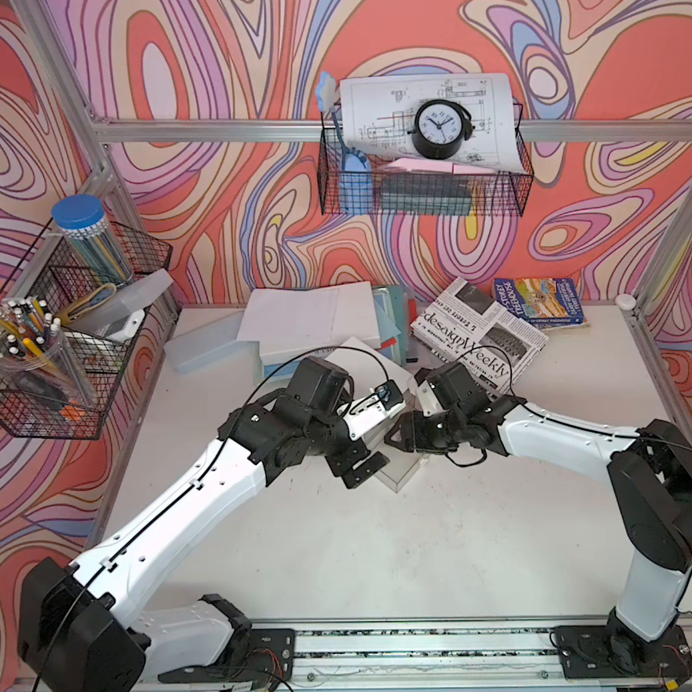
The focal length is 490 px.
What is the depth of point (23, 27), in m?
0.757
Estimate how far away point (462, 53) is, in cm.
84.5
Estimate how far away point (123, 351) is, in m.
0.732
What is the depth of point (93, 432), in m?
0.691
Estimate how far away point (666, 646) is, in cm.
74.7
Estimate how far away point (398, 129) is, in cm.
85.1
